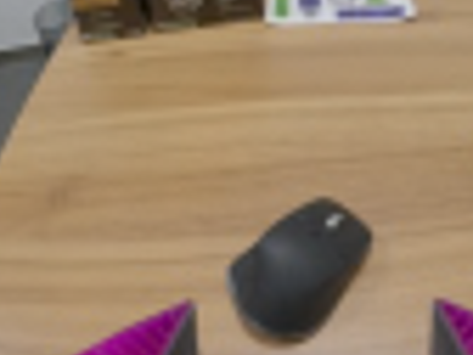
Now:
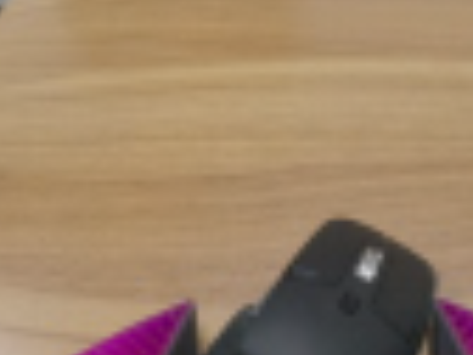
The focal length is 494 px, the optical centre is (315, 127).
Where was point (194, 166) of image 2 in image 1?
[214, 164]
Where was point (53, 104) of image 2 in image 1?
[111, 132]
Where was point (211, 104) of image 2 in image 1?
[220, 129]
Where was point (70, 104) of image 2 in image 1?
[124, 131]
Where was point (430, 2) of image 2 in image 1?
[358, 58]
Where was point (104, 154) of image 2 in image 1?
[155, 161]
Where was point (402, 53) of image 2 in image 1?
[338, 93]
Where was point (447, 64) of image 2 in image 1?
[367, 99]
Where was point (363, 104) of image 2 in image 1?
[314, 125]
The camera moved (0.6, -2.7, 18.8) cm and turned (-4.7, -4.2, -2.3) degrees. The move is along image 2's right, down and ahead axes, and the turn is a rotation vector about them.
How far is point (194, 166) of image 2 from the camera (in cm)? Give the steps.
Match in image 1: (214, 164)
Lens distortion: small
Without the rotation = (214, 164) rotated by (4.7, 4.2, 2.3) degrees = (251, 120)
Disparity in x = 251 − 194 = 57 px
Pixels from centre = 251 − 315 = -64 px
Depth = (focal length × move right − pixels from centre × move ahead) ÷ disparity = (494 × 0.6 − (-64) × 18.8) ÷ 57 = (296.4 − (-1203.2)) ÷ 57 = 1499.6 ÷ 57 = 26.3 cm
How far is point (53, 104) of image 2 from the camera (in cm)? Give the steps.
Match in image 1: (111, 132)
Lens distortion: too large to triangulate
Depth by eye ≈ 30.8 cm
